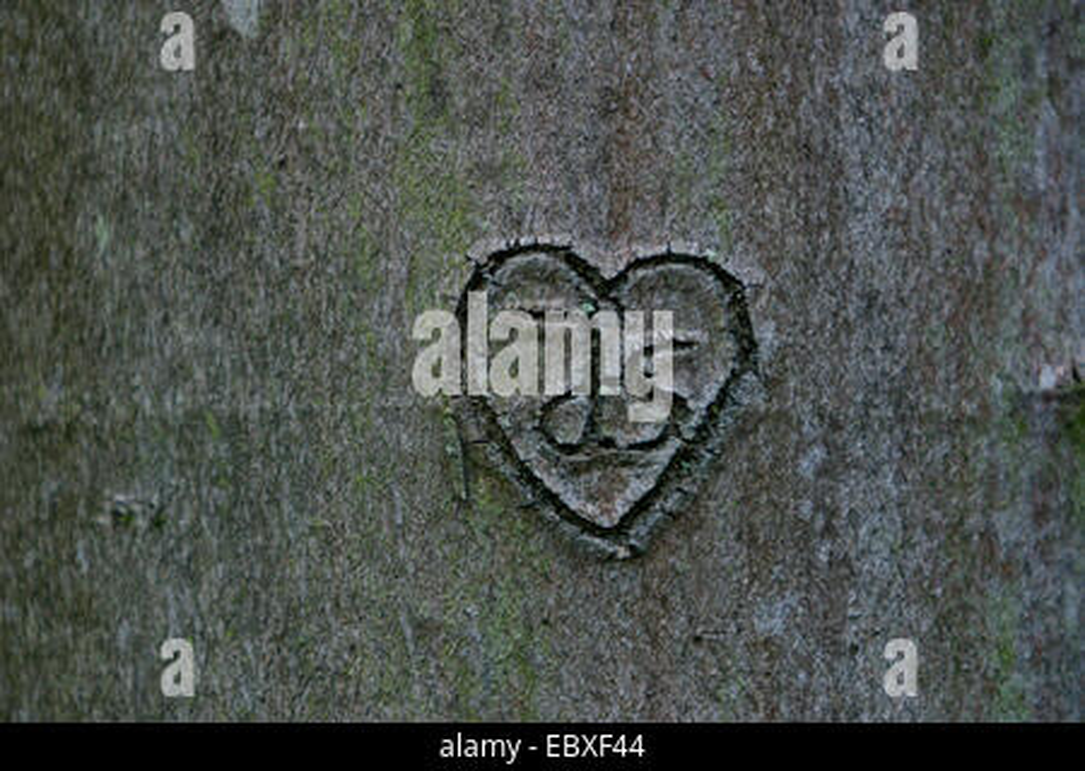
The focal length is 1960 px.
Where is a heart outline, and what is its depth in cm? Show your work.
Pixel: (688, 449)
Edge pixels: (620, 557), (625, 261)
Size in pixels = sqrt((625 - 620)^2 + (557 - 261)^2) = 296 px
Actual size ≈ 11.6 cm
Depth = focal length * actual size / size in pixels = 1960 * 11.6 / 296 = 76.8 cm
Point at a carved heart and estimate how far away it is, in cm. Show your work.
Pixel: (599, 427)
Edge pixels: (596, 545), (637, 259)
Size in pixels = sqrt((637 - 596)^2 + (545 - 259)^2) = 289 px
Actual size ≈ 11.3 cm
Depth = focal length * actual size / size in pixels = 1960 * 11.3 / 289 = 76.6 cm
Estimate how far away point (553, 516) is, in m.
0.765
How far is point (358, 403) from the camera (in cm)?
76.5
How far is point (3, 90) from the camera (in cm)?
81.7
